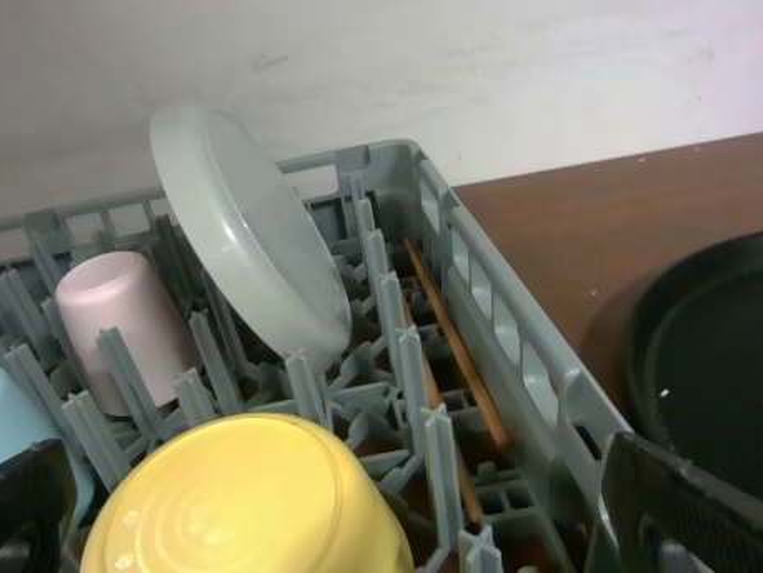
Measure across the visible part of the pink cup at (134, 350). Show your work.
True span ≈ 9.8 cm
Edge pixels: (98, 257), (157, 406)
Span in pixels = √((157 - 98)² + (406 - 257)²) = 160 px
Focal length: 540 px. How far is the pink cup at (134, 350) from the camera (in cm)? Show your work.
Depth = focal length · true span / span in pixels = 540 · 9.8 / 160 = 33.1 cm
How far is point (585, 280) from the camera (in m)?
0.419
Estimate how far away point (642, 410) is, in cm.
28.6
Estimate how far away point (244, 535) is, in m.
0.165
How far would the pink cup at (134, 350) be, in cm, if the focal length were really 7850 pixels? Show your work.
Depth = focal length · true span / span in pixels = 7850 · 9.8 / 160 = 480.8 cm
